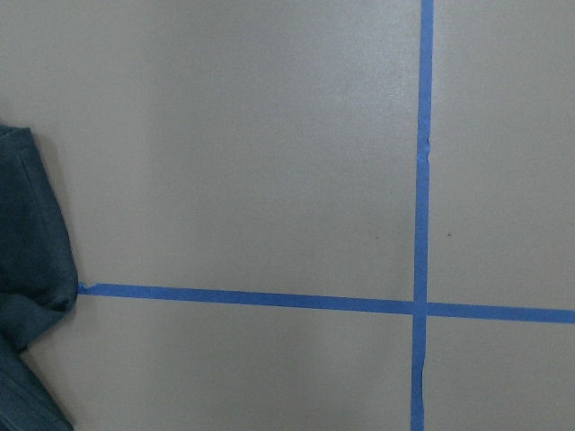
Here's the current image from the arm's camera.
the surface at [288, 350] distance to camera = 318 mm
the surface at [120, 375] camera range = 324 mm
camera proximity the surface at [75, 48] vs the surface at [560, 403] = the surface at [560, 403]
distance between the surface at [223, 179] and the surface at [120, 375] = 174 mm
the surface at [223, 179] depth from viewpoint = 338 mm
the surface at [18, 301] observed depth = 329 mm
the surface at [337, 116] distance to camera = 338 mm
